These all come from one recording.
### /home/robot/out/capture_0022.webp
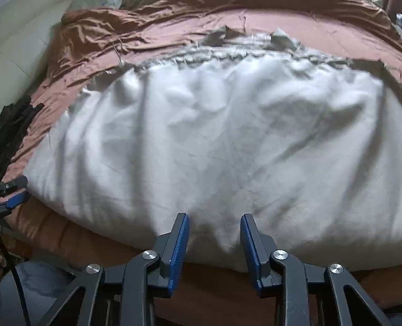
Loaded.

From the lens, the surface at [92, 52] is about 69 cm away.
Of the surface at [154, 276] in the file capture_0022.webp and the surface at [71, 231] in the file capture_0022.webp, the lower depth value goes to the surface at [154, 276] in the file capture_0022.webp.
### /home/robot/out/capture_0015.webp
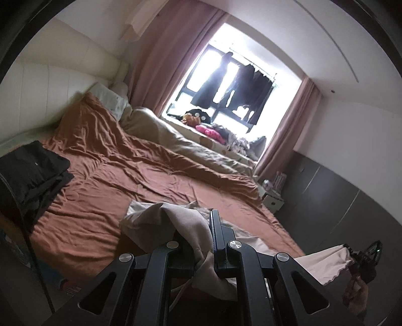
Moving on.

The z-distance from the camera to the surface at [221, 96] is 226 cm.
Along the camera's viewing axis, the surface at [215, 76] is 188 cm out.
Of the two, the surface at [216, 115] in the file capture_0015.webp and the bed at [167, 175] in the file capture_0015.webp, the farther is the surface at [216, 115] in the file capture_0015.webp.
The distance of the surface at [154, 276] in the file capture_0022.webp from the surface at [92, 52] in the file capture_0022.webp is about 96 cm.
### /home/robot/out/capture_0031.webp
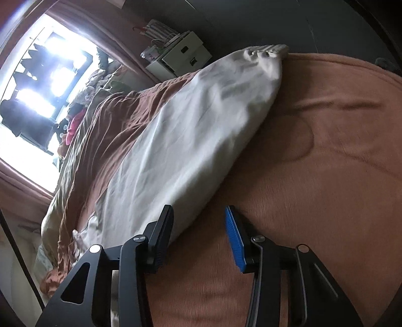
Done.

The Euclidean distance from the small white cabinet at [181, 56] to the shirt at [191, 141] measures 118 cm.
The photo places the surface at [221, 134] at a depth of 12 cm.
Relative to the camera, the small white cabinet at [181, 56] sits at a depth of 96 cm.
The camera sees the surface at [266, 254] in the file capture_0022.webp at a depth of 7 cm.
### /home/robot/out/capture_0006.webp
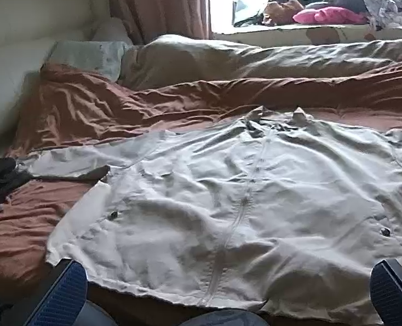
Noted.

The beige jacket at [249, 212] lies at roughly 52 cm from the camera.
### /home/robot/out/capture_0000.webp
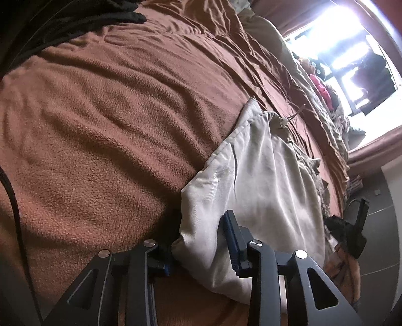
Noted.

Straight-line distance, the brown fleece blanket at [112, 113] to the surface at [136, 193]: 7 cm.
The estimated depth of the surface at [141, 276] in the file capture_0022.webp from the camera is 6 cm.
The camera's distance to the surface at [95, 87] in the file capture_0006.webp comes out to 132 cm.
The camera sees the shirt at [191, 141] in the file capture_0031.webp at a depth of 13 cm.
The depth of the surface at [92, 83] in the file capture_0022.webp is 37 cm.
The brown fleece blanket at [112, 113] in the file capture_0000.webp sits 10 cm from the camera.
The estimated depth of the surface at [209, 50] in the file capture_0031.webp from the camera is 101 cm.
